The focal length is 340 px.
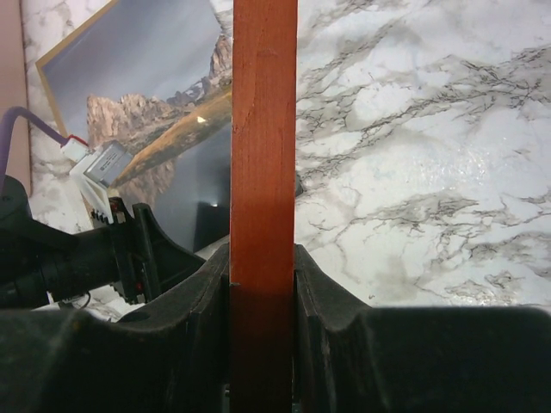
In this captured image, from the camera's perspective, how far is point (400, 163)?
15.12 inches

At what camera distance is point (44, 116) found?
554mm

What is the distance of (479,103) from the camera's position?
36.0 centimetres

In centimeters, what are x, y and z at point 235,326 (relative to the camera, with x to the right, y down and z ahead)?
(-1.3, 3.7, 10.4)

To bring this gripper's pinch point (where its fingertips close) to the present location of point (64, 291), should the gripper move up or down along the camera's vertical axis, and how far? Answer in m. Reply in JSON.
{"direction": "down", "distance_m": 0.052}

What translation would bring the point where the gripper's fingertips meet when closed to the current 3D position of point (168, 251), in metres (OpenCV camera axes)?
(-0.100, 0.022, 0.177)

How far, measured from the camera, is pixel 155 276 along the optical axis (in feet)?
1.019

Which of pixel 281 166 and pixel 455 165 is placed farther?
pixel 455 165

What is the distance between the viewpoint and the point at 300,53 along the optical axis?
1.384 ft

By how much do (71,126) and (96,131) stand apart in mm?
53

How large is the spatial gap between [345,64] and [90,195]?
0.315m

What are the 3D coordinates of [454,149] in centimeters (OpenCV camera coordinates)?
(19.3, -6.5, 36.7)

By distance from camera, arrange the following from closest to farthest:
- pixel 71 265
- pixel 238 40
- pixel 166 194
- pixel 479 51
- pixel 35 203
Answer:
pixel 238 40 → pixel 71 265 → pixel 479 51 → pixel 166 194 → pixel 35 203

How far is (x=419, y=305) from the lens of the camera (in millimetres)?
376

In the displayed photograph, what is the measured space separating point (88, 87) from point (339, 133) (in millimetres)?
400

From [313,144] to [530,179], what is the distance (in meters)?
0.233

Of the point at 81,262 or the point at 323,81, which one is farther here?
the point at 323,81

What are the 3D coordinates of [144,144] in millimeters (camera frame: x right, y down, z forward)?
(-193, -93, 486)

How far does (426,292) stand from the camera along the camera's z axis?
1.227 feet

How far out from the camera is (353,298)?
0.282 ft

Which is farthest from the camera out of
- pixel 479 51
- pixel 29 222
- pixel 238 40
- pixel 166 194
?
pixel 166 194

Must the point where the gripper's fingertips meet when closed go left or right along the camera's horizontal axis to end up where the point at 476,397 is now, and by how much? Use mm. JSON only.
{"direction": "right", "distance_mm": 23}

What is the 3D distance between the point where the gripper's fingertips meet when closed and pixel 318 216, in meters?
0.269

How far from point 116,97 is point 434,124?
44.2 cm

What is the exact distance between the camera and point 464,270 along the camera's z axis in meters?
0.363

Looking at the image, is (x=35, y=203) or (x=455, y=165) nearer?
(x=455, y=165)

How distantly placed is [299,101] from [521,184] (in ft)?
0.858
